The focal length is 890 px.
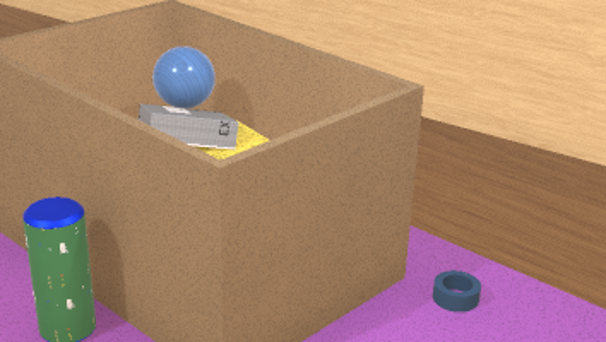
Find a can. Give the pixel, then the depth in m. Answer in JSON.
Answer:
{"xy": [60, 269], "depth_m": 0.796}

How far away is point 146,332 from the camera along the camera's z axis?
2.796 ft

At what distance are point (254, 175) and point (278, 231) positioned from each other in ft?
0.23

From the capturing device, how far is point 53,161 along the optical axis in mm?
873

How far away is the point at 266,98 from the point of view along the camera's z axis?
100.9cm

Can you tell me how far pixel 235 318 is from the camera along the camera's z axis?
764mm

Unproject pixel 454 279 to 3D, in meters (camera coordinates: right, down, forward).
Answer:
(0.159, 0.114, 0.932)

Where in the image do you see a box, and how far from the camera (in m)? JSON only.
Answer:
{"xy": [192, 125], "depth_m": 0.913}

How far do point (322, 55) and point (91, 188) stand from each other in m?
0.27

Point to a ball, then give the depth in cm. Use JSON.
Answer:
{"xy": [184, 77], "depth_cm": 94.1}

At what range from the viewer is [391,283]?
0.94m

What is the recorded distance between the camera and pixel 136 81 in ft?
3.53

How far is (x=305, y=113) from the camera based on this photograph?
971mm

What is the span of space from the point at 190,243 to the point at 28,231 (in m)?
0.15

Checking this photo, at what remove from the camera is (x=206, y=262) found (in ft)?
2.43

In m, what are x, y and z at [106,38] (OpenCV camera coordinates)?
(-0.223, -0.150, 1.026)
